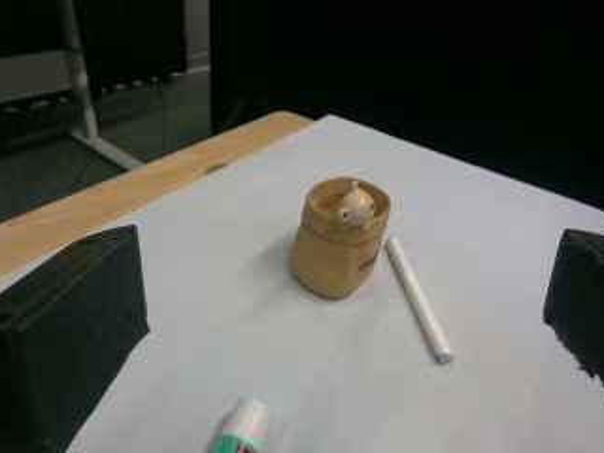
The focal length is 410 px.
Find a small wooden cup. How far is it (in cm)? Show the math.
Pixel: (335, 250)
Edge pixels: (300, 225), (380, 248)
Size in pixels = √((380 − 300)² + (248 − 225)²) = 83 px
Actual size ≈ 7.0 cm
Distance = focal length × actual size ÷ size in pixels = 410 × 7.0 ÷ 83 = 34.6 cm
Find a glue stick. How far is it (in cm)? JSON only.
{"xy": [242, 433], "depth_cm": 22.7}
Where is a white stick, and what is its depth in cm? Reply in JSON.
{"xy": [440, 346], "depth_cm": 31.2}
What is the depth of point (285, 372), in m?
0.291
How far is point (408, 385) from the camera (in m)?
0.294
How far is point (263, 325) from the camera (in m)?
0.323
